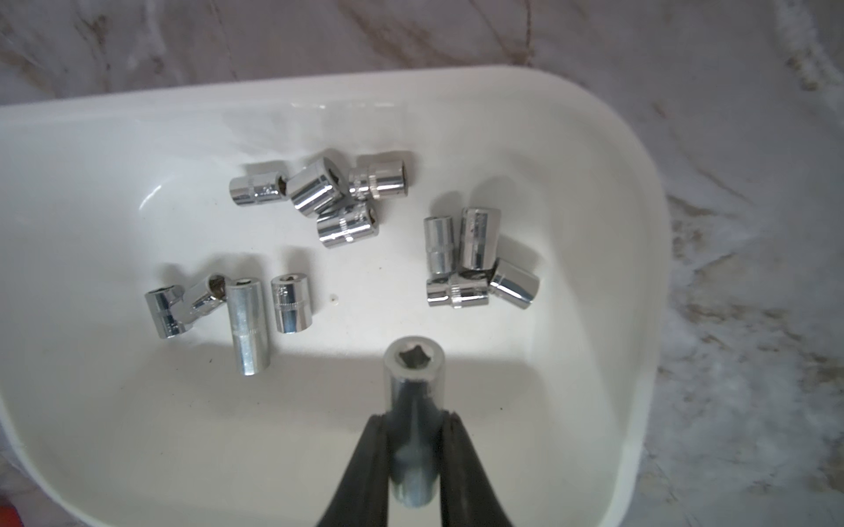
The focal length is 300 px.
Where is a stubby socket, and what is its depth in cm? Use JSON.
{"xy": [379, 180], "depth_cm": 13.5}
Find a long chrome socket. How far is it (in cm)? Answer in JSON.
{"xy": [414, 357], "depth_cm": 8.1}
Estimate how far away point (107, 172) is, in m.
0.137
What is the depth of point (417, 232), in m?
0.149
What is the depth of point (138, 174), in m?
0.149
